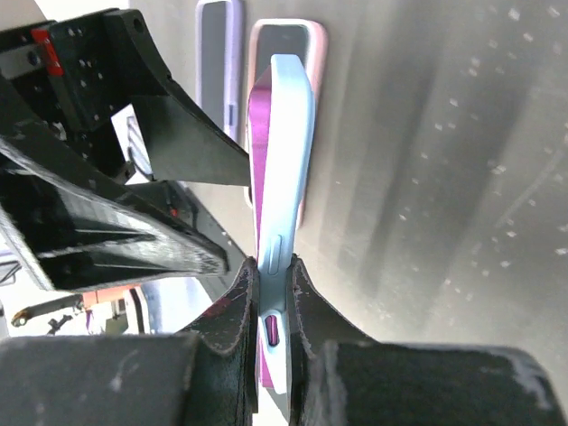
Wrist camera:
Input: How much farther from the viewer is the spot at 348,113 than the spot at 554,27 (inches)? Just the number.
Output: 3.6
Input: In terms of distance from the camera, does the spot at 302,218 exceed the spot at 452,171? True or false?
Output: true
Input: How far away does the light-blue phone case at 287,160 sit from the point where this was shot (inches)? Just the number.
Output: 4.1
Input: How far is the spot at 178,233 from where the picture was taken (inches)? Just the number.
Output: 6.1
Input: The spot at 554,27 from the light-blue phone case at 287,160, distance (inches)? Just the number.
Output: 4.4
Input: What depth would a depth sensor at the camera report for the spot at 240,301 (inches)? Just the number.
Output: 3.8
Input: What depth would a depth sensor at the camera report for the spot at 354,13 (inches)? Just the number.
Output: 7.9
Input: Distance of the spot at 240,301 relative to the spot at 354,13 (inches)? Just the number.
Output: 7.2
